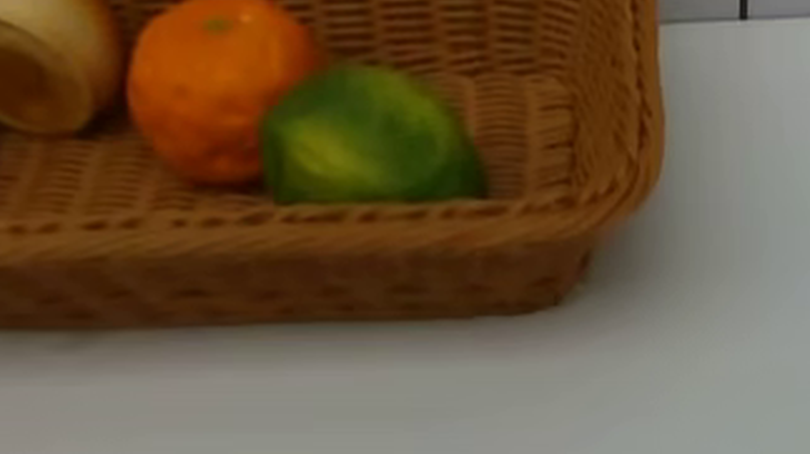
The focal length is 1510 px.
What would you say the width of the green round fruit at x=364, y=131 is?
=> 6.9 centimeters, roughly.
Which is closest to the camera between the tan basket at x=525, y=13 and the green round fruit at x=364, y=131?
=> I'd say the green round fruit.
The tan basket at x=525, y=13 and the green round fruit at x=364, y=131: distance?
=> About 14.3 centimeters.
